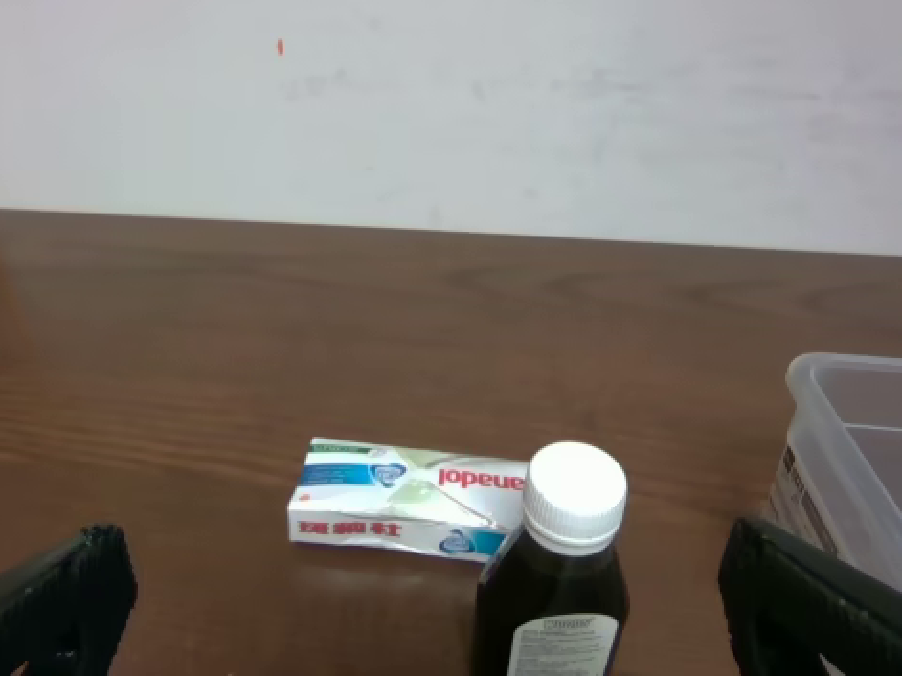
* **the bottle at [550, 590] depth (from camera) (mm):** 192
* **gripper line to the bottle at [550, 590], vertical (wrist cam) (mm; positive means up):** -84
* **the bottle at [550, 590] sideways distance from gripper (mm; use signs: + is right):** 43
